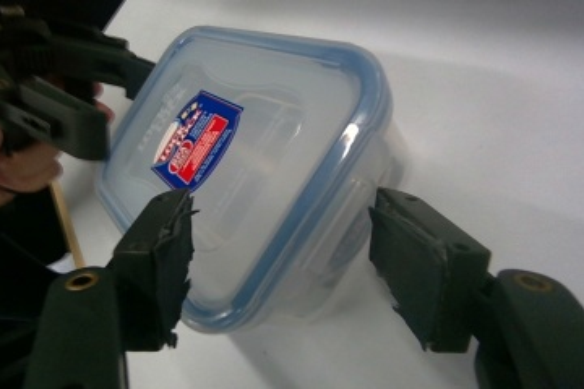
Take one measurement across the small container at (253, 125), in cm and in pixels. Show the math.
Actual size ≈ 10.0 cm
Edge pixels: (224, 332), (259, 32)
Size in the image = √((259 - 224)² + (332 - 32)²) = 302 px
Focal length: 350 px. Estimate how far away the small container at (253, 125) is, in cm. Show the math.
Depth = focal length · actual size / size in the image = 350 · 10.0 / 302 = 11.6 cm
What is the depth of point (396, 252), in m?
0.081
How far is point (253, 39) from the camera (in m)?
0.124
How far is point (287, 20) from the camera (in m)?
0.206
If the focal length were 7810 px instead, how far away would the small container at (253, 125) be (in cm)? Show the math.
Depth = focal length · actual size / size in the image = 7810 · 10.0 / 302 = 258.6 cm
